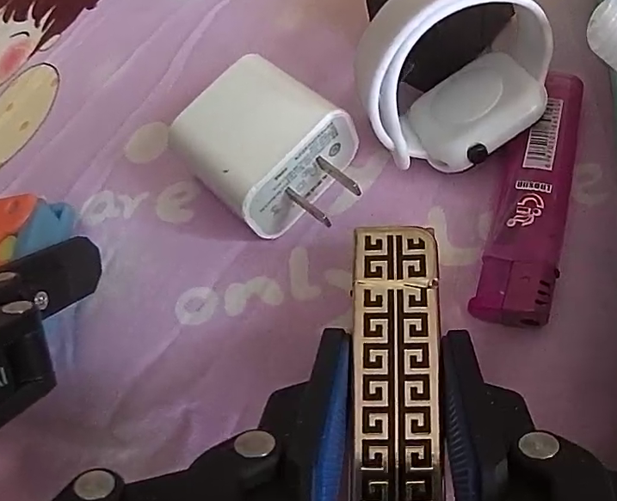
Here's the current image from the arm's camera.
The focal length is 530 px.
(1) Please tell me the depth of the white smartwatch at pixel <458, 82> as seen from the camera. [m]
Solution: approx. 0.147 metres
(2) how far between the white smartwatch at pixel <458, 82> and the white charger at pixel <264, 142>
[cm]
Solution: approx. 6.0 centimetres
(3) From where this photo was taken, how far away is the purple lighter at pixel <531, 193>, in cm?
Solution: approx. 12.8 centimetres
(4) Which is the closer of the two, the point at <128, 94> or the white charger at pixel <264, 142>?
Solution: the white charger at pixel <264, 142>
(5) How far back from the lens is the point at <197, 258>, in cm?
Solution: approx. 16.0 centimetres
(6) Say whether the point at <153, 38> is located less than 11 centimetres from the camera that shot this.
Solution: nope
